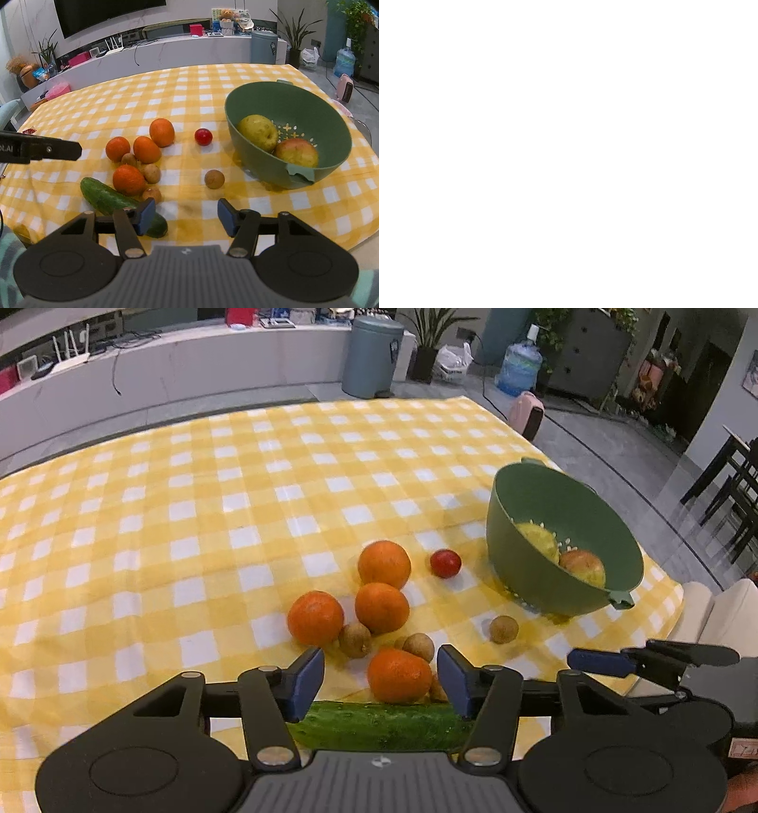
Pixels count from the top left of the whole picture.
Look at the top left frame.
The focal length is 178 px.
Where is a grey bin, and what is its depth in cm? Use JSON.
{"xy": [263, 47], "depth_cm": 123.1}
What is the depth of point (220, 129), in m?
0.32
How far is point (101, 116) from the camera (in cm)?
41.6
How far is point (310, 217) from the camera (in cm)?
19.2
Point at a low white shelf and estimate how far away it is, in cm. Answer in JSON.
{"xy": [166, 47], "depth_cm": 147.1}
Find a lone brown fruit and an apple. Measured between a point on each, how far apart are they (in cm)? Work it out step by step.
Lone brown fruit: pixel (214, 179), depth ≈ 23.5 cm
Apple: pixel (296, 153), depth ≈ 19.7 cm
Difference in the image plane ≈ 10.9 cm
Depth difference = 23.5 - 19.7 = 3.8 cm
Straight-line distance = √(difference in the image plane² + depth difference²) = √(10.9² + 3.8²) = 11.5 cm
